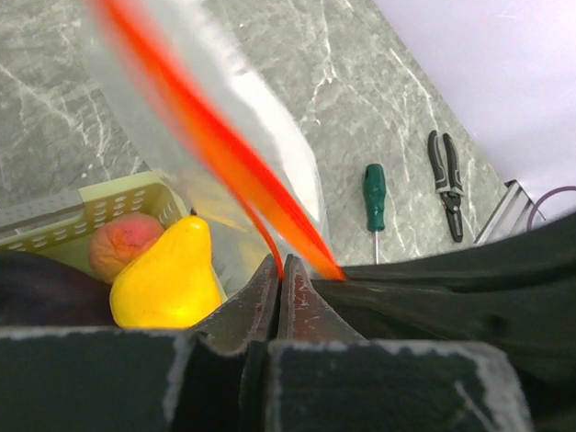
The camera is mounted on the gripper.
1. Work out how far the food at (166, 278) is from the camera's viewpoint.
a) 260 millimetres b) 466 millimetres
a)
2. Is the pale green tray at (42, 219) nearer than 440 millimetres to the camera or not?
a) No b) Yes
b)
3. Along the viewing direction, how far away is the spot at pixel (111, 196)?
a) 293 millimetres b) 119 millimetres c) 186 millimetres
a)
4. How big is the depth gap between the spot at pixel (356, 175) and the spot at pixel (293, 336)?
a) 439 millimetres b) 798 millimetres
a)
